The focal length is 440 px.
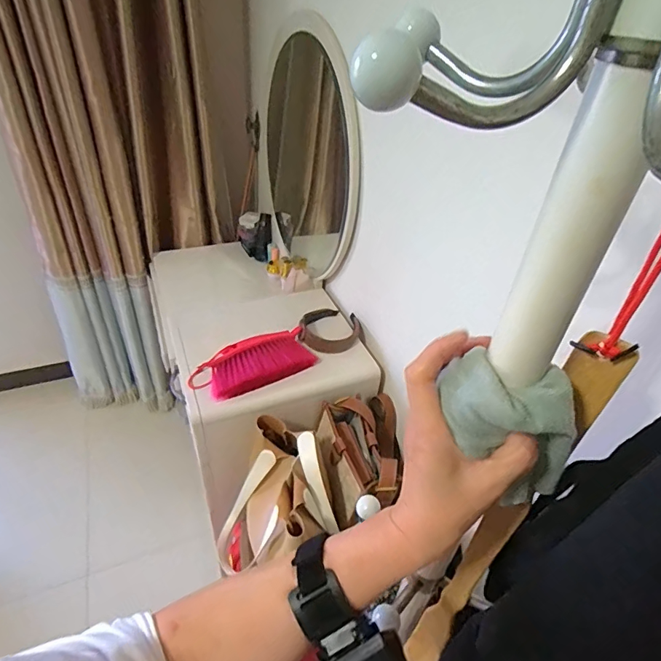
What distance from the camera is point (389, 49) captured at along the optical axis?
15.5 cm

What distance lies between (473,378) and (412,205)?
2.305 feet

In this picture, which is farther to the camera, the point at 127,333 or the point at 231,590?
the point at 127,333

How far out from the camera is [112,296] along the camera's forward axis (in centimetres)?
152.0

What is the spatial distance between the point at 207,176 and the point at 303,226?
36.4 centimetres

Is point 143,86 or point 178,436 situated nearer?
point 143,86

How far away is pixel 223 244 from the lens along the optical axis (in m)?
1.522

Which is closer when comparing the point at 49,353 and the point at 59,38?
the point at 59,38

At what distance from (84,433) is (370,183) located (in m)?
1.638

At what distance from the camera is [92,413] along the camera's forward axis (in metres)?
1.844

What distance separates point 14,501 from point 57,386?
522mm

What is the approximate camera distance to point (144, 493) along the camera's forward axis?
6.079ft

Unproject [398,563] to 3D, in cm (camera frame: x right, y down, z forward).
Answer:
(4.6, 15.8, 30.0)

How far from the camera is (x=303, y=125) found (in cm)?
140.8

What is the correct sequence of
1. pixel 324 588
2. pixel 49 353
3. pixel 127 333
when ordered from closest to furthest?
pixel 324 588, pixel 127 333, pixel 49 353

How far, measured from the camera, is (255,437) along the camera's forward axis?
0.875 metres

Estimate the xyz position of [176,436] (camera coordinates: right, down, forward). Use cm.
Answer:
(-63.5, 43.7, 182.2)

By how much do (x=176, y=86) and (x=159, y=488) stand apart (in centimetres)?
150.4

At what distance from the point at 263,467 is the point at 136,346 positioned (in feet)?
3.492

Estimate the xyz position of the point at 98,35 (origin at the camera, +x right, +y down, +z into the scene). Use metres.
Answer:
(-0.598, -0.761, 1.140)

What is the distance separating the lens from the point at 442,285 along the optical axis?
96.3 centimetres

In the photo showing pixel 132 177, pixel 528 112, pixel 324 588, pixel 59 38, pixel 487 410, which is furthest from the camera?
pixel 132 177

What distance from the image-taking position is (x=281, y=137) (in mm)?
1428
